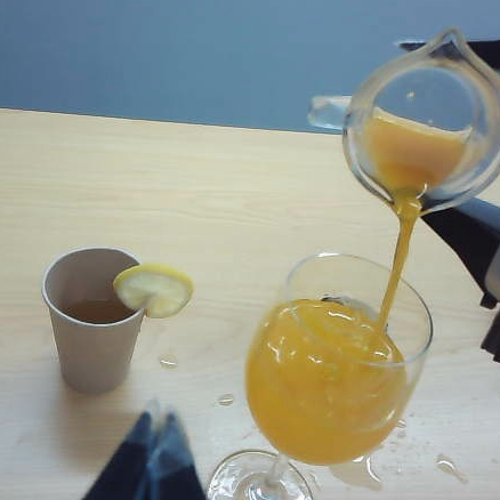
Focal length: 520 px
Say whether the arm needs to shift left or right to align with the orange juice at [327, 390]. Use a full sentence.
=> To line up with the orange juice at [327, 390], the gripper must shift right.
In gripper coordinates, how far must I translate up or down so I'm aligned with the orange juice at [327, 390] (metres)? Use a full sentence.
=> The TCP, moving up or down in the gripper frame to center on the orange juice at [327, 390], needs to go 0.101 m down.
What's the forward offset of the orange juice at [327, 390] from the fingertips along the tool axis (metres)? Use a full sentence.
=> The remaining forward travel before the fingers are even with the orange juice at [327, 390] is 0.108 m.
